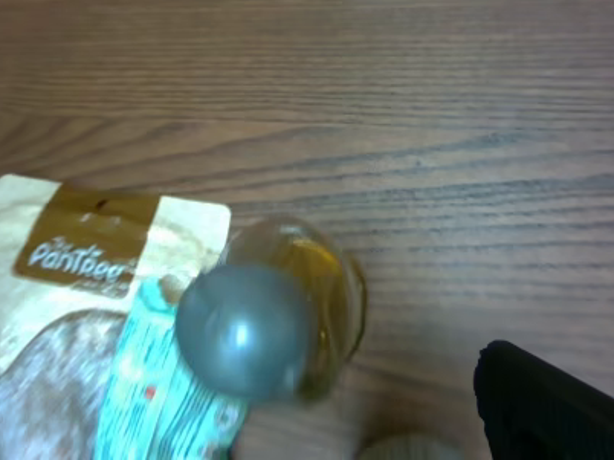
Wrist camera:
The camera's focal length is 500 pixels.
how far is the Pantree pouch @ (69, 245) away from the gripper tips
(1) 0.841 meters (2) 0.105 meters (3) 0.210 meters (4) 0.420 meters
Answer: (3)
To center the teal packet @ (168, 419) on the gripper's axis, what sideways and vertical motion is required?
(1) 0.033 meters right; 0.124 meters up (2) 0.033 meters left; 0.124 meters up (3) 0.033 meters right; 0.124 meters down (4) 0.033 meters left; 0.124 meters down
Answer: (4)
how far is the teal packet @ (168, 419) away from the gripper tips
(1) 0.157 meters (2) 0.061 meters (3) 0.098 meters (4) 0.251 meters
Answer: (1)
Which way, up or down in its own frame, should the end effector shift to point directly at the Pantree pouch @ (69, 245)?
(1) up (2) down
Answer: (2)
